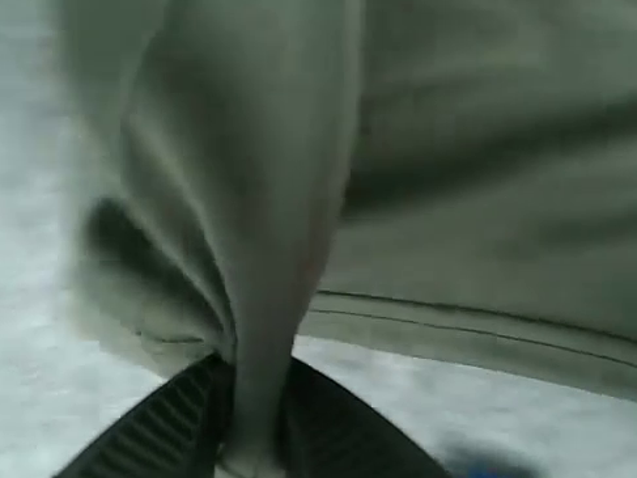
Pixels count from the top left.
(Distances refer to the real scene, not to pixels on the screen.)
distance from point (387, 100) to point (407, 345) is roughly 0.079 m
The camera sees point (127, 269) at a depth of 0.183 m.
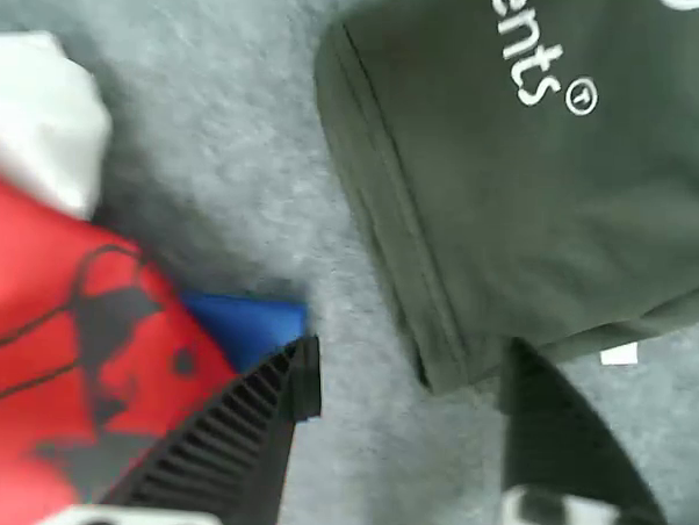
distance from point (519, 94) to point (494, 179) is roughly 0.030 m
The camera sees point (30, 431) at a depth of 0.140 m.
